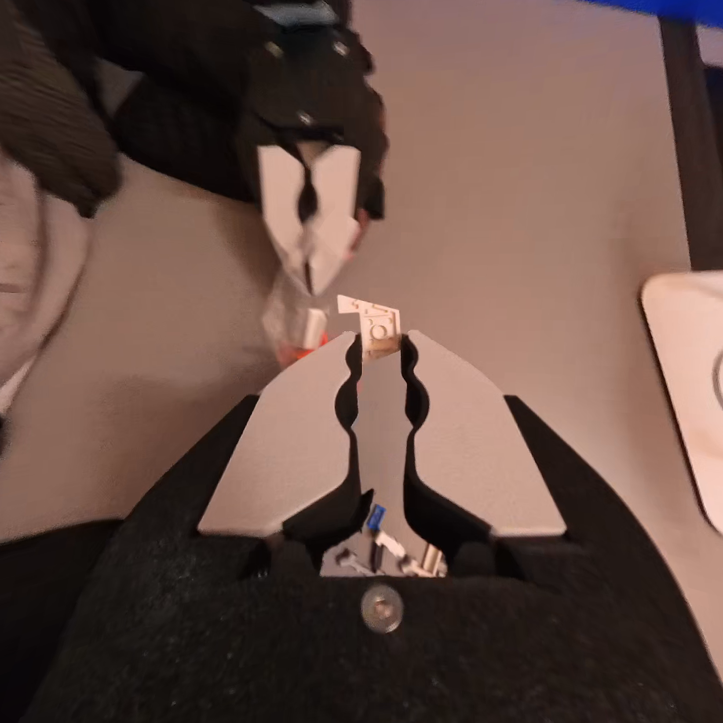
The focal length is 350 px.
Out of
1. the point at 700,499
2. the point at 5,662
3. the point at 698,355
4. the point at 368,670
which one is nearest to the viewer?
the point at 368,670

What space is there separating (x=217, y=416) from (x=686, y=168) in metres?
0.52

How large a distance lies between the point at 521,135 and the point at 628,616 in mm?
437

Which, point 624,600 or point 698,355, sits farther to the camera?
point 698,355

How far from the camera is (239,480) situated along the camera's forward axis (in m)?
0.07

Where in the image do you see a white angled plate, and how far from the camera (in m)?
[378,325], 0.140 m

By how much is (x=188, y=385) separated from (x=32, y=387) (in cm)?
11.5

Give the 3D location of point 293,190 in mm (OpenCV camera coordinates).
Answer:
(-42, -109, 228)

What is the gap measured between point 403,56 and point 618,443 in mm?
454

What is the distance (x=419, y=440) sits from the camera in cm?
8.1

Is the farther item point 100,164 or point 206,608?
point 100,164

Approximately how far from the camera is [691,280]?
313 millimetres

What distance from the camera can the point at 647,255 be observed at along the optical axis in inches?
12.78

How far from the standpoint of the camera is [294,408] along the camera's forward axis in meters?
0.09

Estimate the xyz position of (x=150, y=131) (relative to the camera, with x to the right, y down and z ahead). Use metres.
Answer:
(-0.191, -0.209, 0.333)

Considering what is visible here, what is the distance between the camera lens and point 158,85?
35.0 centimetres

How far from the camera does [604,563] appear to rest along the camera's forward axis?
0.06m

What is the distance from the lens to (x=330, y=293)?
1.022ft
